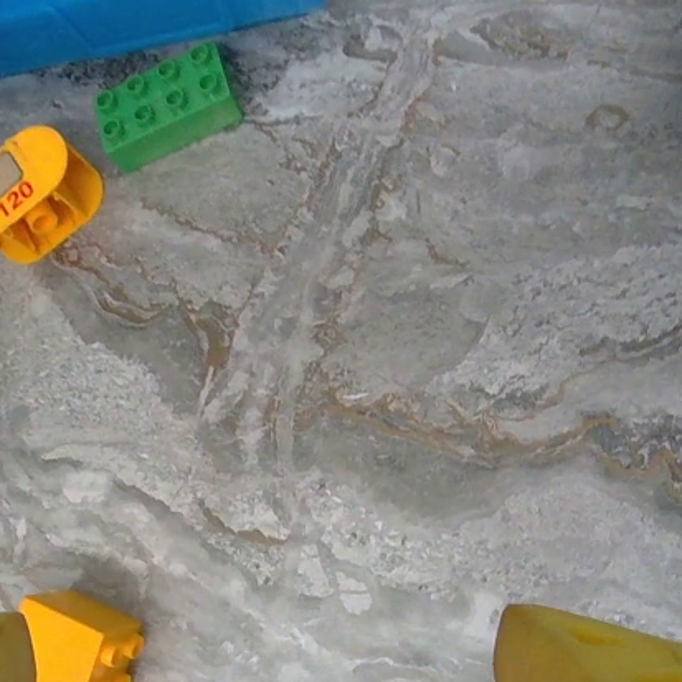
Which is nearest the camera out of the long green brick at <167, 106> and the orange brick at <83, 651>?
The orange brick.
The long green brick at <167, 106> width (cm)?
3.7 cm.
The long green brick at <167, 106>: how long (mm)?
62 mm.
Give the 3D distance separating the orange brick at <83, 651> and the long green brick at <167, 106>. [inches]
9.0 in.
